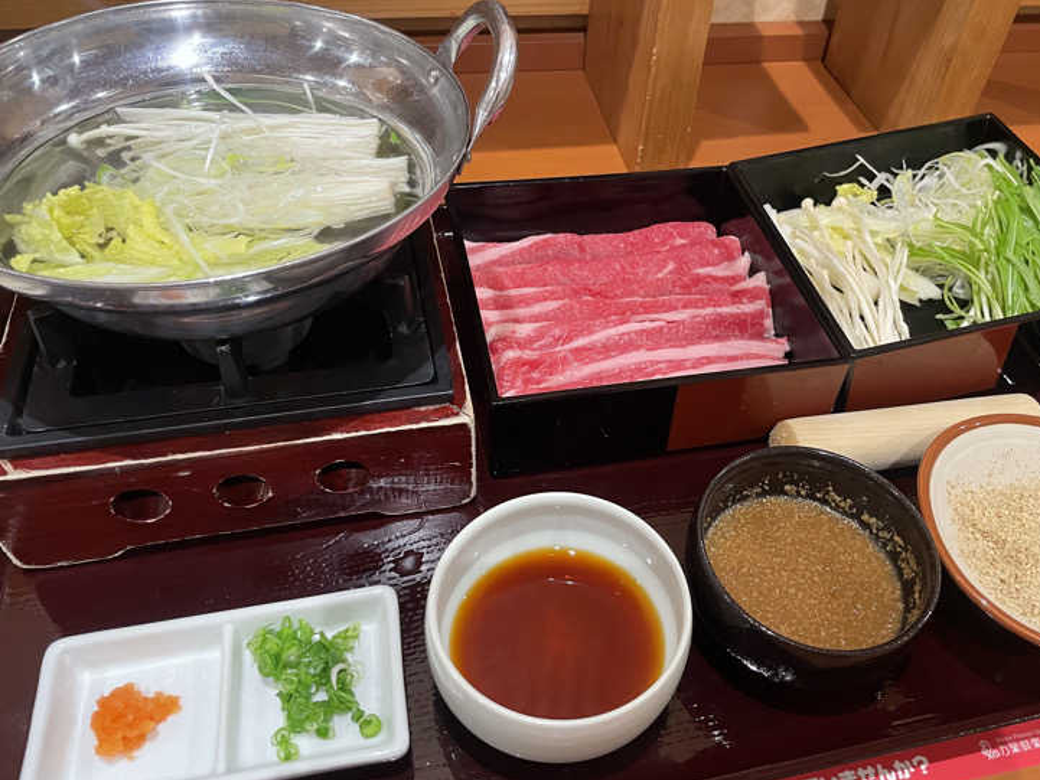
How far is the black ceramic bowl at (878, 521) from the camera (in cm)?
45.4
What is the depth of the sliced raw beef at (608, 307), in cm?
59.7
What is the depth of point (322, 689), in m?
0.42
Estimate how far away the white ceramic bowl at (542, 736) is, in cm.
43.6
